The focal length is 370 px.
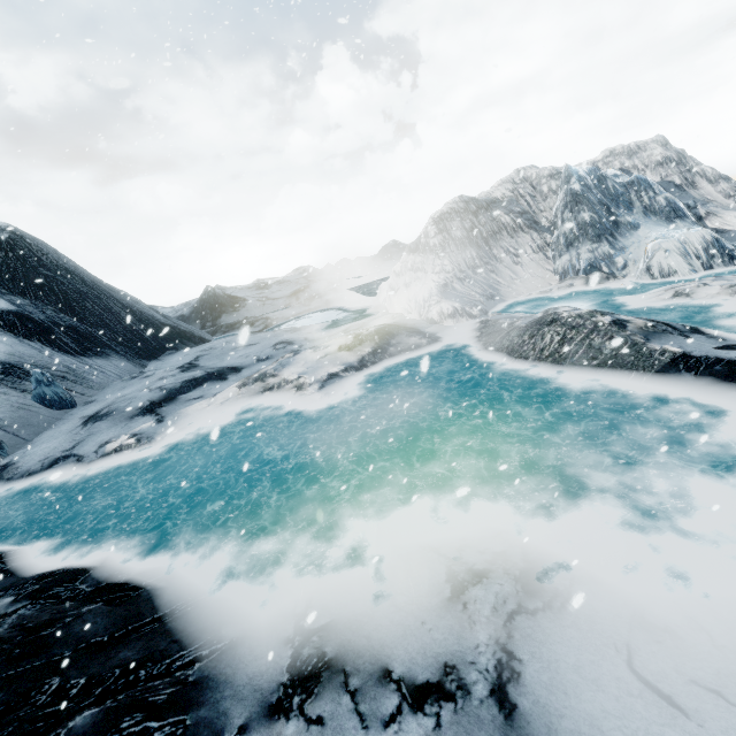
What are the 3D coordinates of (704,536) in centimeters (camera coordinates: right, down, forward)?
(405, 203, 443)

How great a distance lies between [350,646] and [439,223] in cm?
1908

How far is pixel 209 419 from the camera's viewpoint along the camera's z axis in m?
12.1

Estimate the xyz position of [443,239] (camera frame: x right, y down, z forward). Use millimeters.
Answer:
(3879, -6604, 18953)

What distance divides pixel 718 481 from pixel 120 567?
936 centimetres

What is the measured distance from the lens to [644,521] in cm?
482

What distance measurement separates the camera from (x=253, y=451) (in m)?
9.66

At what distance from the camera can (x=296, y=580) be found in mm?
5262

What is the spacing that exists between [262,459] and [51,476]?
7.13 meters

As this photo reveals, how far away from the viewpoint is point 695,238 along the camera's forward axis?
14.0 m

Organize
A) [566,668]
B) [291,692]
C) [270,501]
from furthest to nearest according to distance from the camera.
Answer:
[270,501] > [291,692] > [566,668]

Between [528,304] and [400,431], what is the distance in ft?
34.9

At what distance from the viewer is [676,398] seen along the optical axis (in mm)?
6934

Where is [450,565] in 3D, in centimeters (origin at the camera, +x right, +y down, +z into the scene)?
(105, 252, 471)

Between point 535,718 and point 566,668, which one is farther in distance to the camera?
point 566,668

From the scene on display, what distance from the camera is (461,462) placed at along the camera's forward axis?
6965 millimetres

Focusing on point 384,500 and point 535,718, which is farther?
point 384,500

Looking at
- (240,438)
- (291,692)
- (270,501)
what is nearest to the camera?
(291,692)

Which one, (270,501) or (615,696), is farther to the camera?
(270,501)

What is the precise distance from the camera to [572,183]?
19.3 m

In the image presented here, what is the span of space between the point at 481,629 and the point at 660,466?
13.0ft

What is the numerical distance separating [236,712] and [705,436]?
24.6 ft

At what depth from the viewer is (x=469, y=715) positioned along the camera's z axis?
3.11 meters
